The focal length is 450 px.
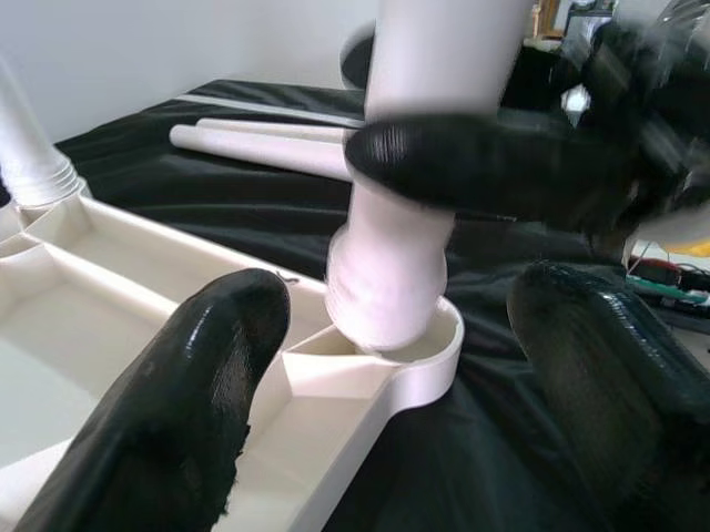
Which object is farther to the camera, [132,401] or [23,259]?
[23,259]

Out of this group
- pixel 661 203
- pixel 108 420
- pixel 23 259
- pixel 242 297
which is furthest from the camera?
pixel 23 259

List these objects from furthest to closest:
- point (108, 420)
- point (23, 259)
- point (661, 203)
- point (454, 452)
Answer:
point (23, 259)
point (454, 452)
point (661, 203)
point (108, 420)

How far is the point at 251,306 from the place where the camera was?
83mm

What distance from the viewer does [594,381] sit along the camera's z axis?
0.069 meters

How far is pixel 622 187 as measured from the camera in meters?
0.117

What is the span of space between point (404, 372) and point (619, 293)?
0.143 metres

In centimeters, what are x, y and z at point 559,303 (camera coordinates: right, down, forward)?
(3.6, 0.7, 8.1)

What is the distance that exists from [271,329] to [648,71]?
12.5 centimetres

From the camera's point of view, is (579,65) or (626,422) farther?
(579,65)

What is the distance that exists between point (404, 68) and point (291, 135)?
1.163 feet

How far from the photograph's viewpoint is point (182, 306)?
7.6 centimetres

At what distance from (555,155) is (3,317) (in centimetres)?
31.3

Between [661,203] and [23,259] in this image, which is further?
[23,259]

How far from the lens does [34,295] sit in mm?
291

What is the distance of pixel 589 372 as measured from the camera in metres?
0.070

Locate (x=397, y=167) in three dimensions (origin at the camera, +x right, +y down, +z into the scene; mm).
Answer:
(10, -24, 109)

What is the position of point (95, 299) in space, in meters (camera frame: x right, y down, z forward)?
(-0.164, 0.022, 0.281)

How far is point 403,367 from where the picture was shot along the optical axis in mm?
207

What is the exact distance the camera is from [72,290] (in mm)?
291

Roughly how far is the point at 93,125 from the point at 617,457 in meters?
0.597

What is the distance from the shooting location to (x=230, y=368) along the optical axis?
0.233ft
